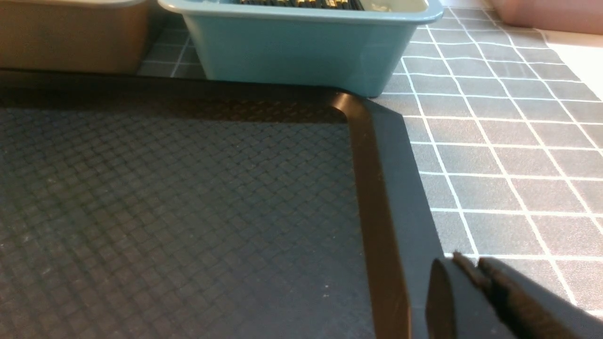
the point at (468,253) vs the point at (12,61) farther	the point at (12,61)
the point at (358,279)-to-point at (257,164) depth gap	7.0 cm
